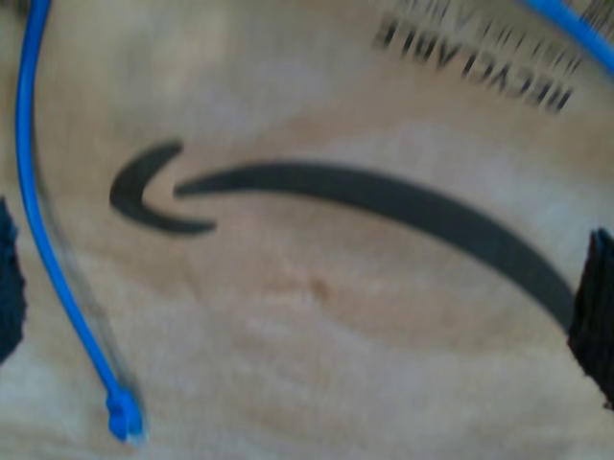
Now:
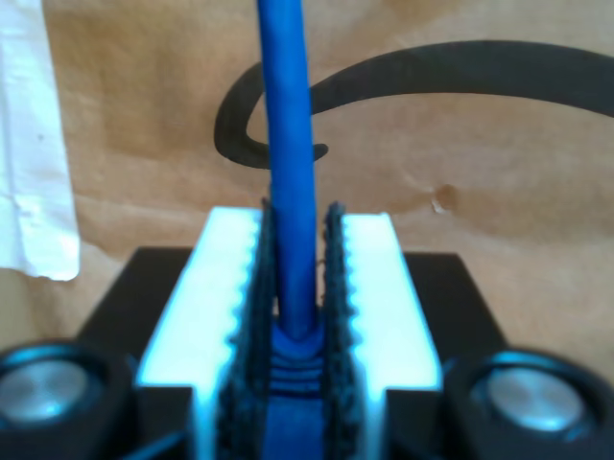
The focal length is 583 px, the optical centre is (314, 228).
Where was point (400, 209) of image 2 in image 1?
[275, 291]
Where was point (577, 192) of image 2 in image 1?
[430, 311]
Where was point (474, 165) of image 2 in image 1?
[346, 269]
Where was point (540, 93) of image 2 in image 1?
[413, 222]
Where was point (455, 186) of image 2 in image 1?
[327, 283]
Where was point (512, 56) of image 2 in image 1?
[395, 185]
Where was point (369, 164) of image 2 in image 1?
[254, 247]
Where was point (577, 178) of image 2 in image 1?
[432, 299]
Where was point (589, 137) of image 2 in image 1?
[448, 268]
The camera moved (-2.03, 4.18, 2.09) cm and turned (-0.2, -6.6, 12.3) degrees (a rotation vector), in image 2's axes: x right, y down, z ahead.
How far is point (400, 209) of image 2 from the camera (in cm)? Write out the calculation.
In image 1: (275, 291)
Lens distortion: small
With the camera's turn undone = (275, 291) rotated by (0.2, 6.6, -12.3) degrees = (356, 289)
Disparity in y = 289 − 209 = 80 px
Pixels from centre = 289 − 228 = 61 px
Depth = (focal length × move down − pixels from centre × move ahead) ÷ disparity = (583 × 4.18 − 61 × 2.09) ÷ 80 = (2436.94 − 127.49) ÷ 80 = 2309.45 ÷ 80 = 28.9 cm
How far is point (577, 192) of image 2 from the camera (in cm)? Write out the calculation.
In image 1: (430, 311)
Lens distortion: small
With the camera's turn undone = (430, 311) rotated by (0.2, 6.6, -12.3) degrees = (517, 277)
Disparity in y = 277 − 192 = 85 px
Pixels from centre = 277 − 228 = 49 px
Depth = (focal length × move down − pixels from centre × move ahead) ÷ disparity = (583 × 4.18 − 49 × 2.09) ÷ 85 = (2436.94 − 102.41) ÷ 85 = 2334.53 ÷ 85 = 27.5 cm
